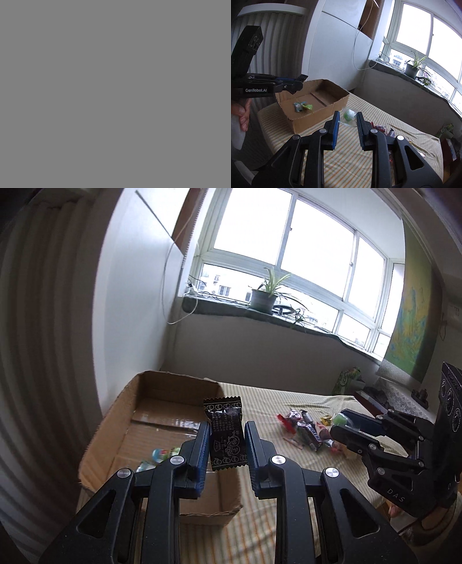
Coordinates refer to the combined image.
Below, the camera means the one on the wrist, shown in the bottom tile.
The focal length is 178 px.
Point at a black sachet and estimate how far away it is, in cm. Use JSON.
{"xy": [227, 434], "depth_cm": 11.9}
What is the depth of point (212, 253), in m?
1.24
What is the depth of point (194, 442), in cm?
9.6
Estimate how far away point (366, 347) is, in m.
1.85
